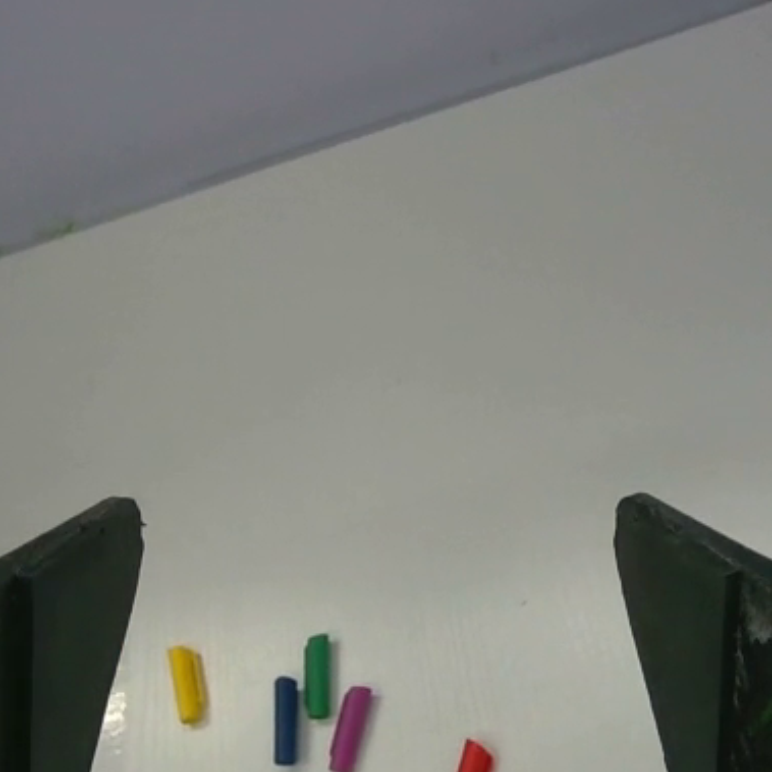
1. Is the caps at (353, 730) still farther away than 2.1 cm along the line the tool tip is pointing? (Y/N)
Y
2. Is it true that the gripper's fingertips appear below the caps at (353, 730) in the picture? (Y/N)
N
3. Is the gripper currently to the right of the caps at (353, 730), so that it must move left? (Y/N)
Y
